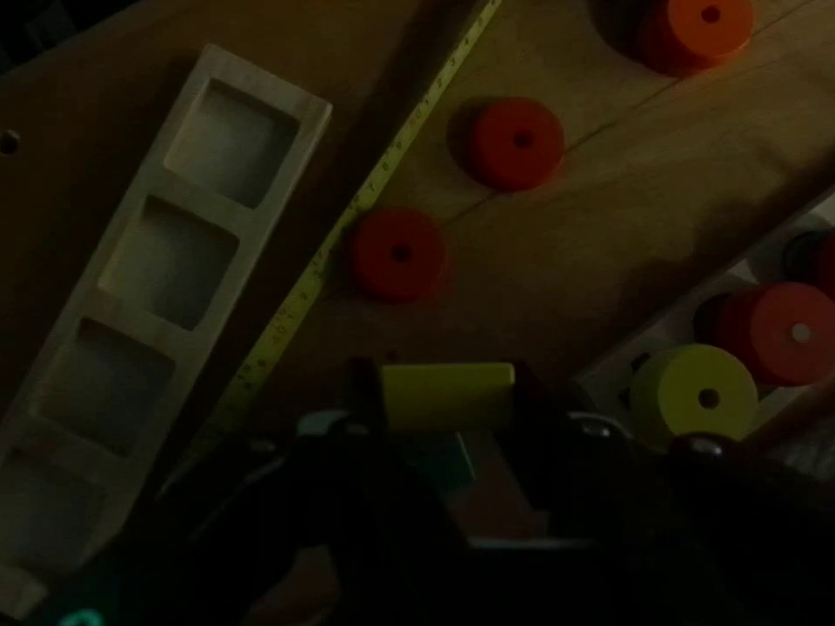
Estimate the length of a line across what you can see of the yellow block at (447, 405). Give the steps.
Physical span ≈ 1.6 cm
Opposite edges: (447, 364), (448, 430)
Span in pixels = √((448 - 447)² + (430 - 364)²) = 66 px
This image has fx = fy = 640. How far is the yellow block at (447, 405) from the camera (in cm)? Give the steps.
Depth = focal length × physical span / span in pixels = 640 × 1.6 / 66 = 15.5 cm
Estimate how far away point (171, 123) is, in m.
0.241
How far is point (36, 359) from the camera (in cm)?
22.8
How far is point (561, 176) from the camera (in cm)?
26.0
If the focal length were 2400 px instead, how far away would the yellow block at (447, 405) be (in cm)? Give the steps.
Depth = focal length × physical span / span in pixels = 2400 × 1.6 / 66 = 58.2 cm
